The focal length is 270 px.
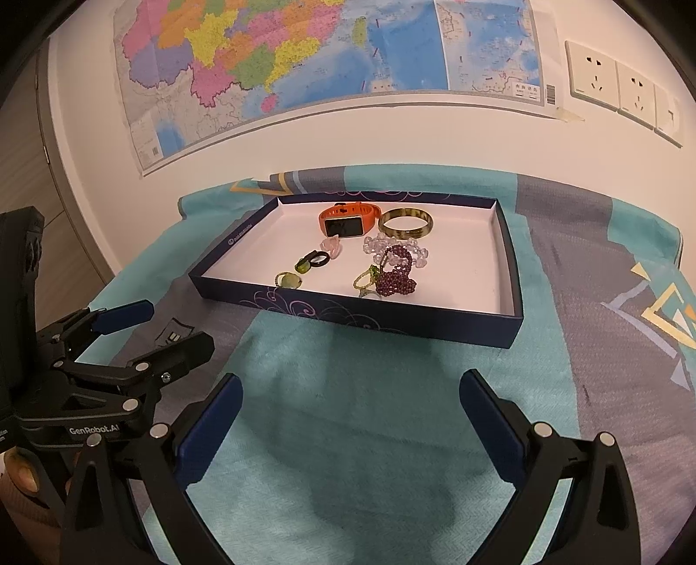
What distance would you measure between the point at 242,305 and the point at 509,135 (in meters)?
0.392

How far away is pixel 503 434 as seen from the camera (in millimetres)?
68

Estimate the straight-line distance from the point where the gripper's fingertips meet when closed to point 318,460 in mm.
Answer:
57

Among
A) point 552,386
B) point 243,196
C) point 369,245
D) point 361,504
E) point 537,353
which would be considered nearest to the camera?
point 361,504

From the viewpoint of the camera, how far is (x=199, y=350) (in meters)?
0.129

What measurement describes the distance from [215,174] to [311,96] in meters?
0.279

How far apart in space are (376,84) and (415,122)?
79mm

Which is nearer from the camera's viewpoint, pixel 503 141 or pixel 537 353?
pixel 537 353

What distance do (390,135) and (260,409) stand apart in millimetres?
371

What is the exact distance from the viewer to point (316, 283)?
0.798ft

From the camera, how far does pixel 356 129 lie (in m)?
0.336

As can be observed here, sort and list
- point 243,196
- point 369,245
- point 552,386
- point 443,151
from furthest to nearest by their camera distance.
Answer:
point 243,196, point 443,151, point 369,245, point 552,386

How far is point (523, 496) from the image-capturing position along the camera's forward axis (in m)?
0.039

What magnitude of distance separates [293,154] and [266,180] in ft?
0.227

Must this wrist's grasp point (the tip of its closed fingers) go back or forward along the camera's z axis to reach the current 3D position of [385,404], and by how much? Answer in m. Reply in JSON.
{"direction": "forward", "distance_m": 0.020}

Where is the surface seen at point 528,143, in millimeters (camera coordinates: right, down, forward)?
(244, -215, 255)

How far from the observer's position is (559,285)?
0.188 meters

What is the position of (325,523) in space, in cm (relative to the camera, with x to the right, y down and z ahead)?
(-1.2, 11.5, 10.1)

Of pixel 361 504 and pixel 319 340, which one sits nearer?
pixel 361 504

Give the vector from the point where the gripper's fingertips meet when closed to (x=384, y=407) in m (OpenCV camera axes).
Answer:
(0.020, 0.027, 0.019)

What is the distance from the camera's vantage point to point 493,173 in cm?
29.9

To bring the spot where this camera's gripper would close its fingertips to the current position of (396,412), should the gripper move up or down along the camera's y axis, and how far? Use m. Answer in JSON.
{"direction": "down", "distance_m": 0.029}

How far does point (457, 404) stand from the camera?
0.140 m

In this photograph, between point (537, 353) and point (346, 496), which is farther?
point (537, 353)

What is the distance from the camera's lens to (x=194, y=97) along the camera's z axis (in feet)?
1.135

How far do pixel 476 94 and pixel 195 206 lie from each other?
58.6cm

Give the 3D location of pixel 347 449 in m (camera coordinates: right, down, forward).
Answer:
(-0.001, 0.083, 0.133)
